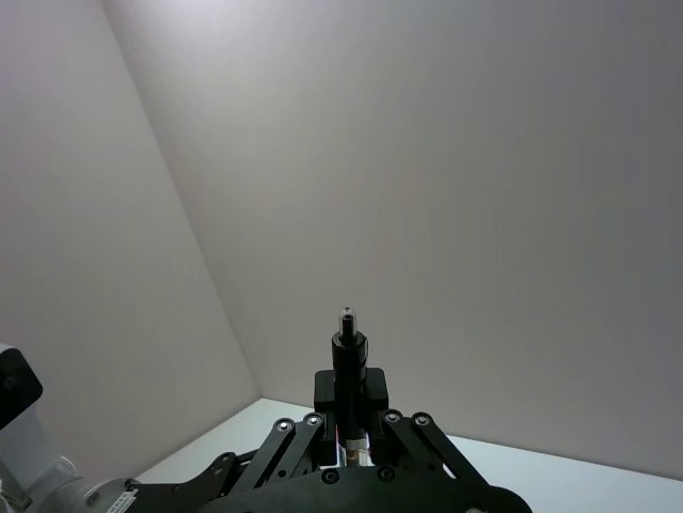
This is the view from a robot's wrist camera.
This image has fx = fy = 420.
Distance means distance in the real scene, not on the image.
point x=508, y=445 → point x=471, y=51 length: 46.6 cm
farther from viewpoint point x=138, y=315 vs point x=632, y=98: Point x=138, y=315
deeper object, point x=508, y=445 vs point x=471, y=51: Point x=508, y=445
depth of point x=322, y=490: 10.1 cm
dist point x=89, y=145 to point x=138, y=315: 35.6 cm
